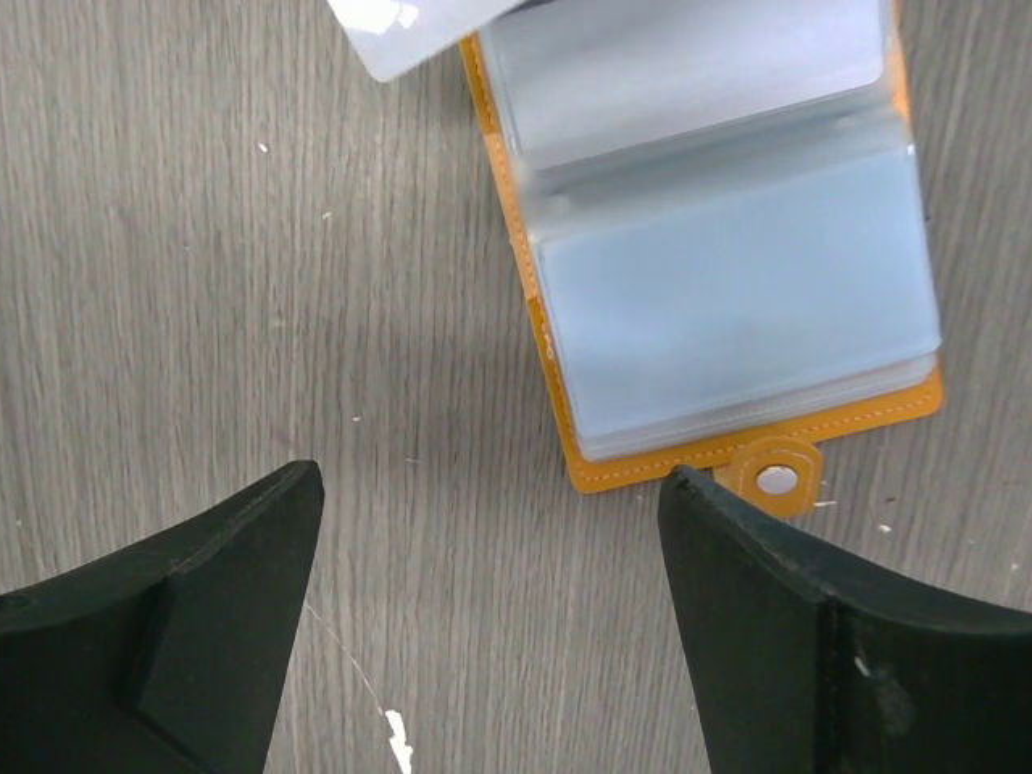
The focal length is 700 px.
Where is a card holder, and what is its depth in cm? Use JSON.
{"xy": [708, 186], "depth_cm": 16.7}
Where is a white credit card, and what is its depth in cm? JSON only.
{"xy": [399, 31], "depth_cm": 11.3}
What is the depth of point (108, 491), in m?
0.21
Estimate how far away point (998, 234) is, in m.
0.18
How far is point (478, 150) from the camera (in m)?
0.18
